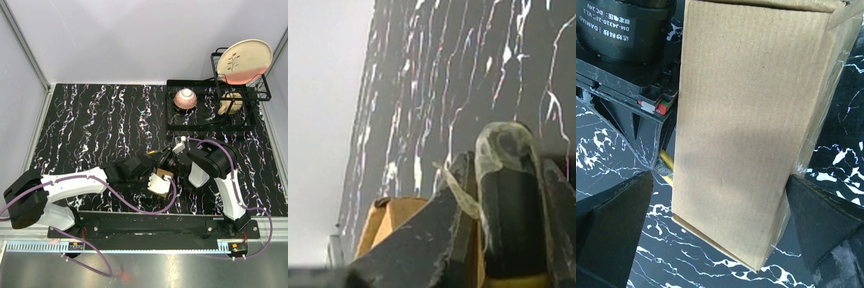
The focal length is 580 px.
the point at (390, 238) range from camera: 0.096 m.
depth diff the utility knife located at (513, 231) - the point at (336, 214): -0.657 m.
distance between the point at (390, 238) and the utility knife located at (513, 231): 0.023 m.
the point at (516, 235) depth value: 0.104 m.
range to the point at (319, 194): 0.748 m.
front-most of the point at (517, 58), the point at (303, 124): The point at (517, 58).
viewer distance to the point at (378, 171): 0.492 m.
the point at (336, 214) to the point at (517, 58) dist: 0.570 m.
